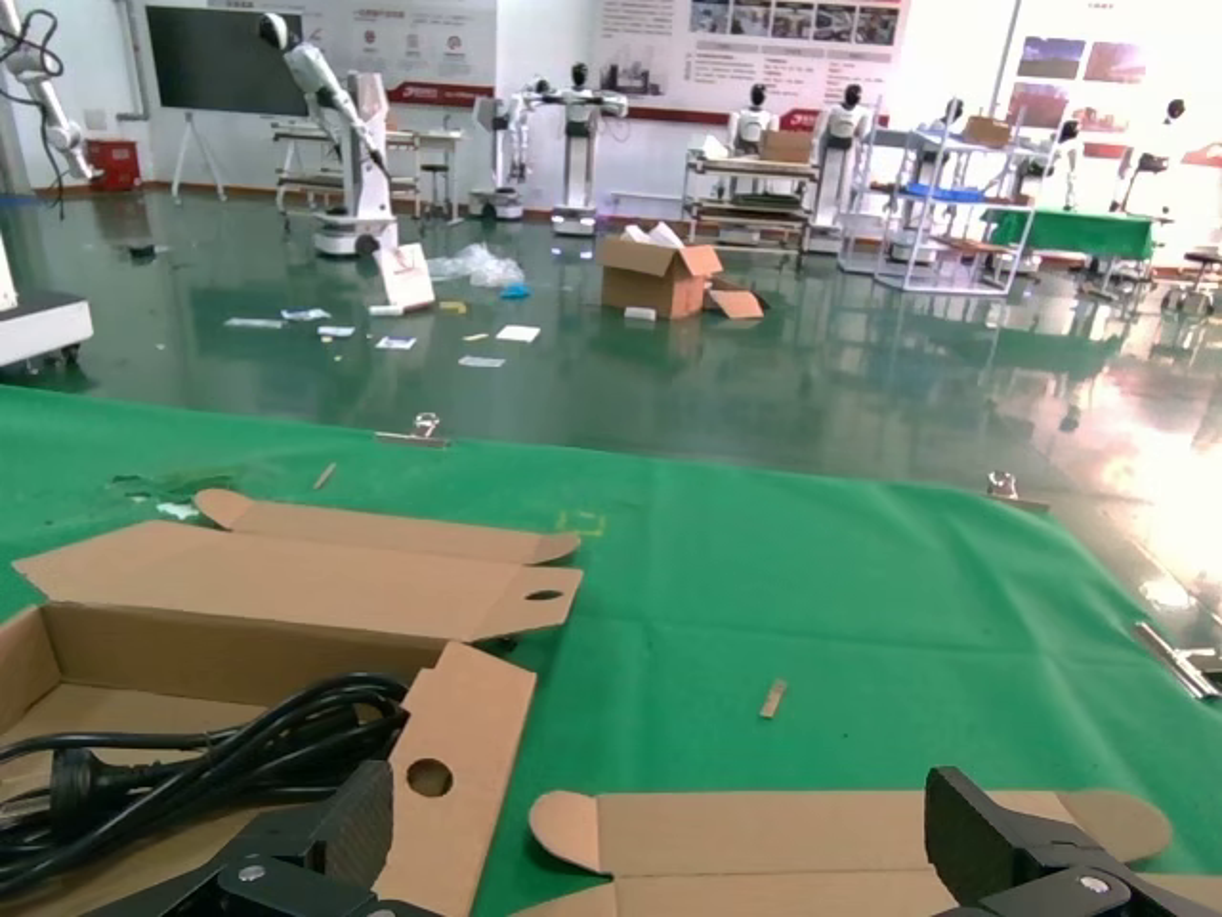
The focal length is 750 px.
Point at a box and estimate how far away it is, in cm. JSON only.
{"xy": [659, 277], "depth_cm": 402.5}
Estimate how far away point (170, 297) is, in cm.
373.7
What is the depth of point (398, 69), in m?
5.384
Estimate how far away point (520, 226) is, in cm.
582.0
